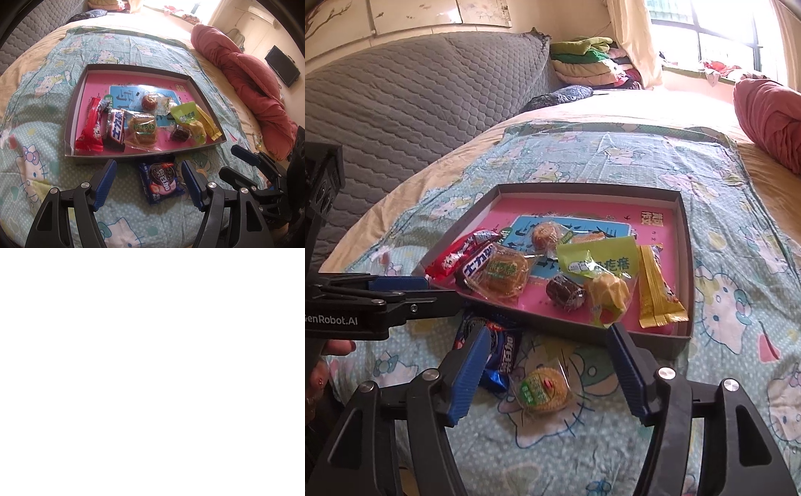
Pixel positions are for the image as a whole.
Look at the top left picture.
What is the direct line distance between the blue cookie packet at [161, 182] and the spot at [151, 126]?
0.08 meters

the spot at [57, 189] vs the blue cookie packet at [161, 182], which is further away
the blue cookie packet at [161, 182]

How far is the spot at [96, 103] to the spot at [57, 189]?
0.14 meters

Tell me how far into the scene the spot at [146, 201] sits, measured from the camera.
0.15 meters

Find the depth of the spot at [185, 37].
0.80 meters

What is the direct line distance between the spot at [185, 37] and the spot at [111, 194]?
1.22 meters

